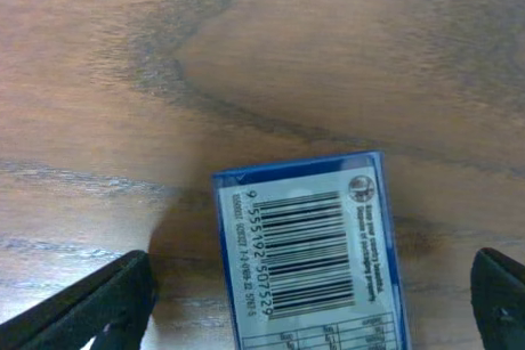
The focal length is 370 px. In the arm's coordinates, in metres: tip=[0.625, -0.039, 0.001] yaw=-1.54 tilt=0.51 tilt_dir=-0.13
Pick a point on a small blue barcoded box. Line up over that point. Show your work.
Small blue barcoded box: pixel (311, 247)
Where the gripper would land: (305, 278)
Error right in the image ≈ 0.000 m
Error up in the image ≈ 0.011 m
Image right, in the arm's axes = (cos(yaw), sin(yaw)) = (cos(-1.54), sin(-1.54)) = (0.031, -1.000)
Image up, in the arm's axes = (-sin(yaw), cos(yaw)) = (1.000, 0.031)
Move = error right × image right + error up × image up = 0.000 × (0.031, -1.000) + 0.011 × (1.000, 0.031) = (0.011, 0.000) m
Goal = tip + move = (0.625, -0.039) + (0.011, 0.000) = (0.636, -0.039) m
Length of the move = √(0.011² + 0.000²) = 0.011 m
Lined up to begin with (within 0.02 m)? 0.011 < 0.02, so yes
